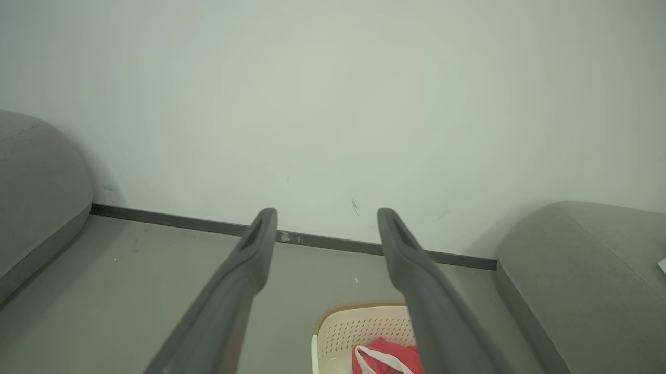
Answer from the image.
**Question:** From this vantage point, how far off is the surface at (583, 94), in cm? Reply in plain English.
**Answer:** In camera coordinates, the surface at (583, 94) has a depth of 53.0 cm.

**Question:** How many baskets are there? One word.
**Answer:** One

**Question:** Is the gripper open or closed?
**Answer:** Open

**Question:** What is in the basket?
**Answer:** A red and white cloth

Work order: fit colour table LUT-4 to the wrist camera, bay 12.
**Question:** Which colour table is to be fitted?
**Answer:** The colour table to be fitted is LUT-4.

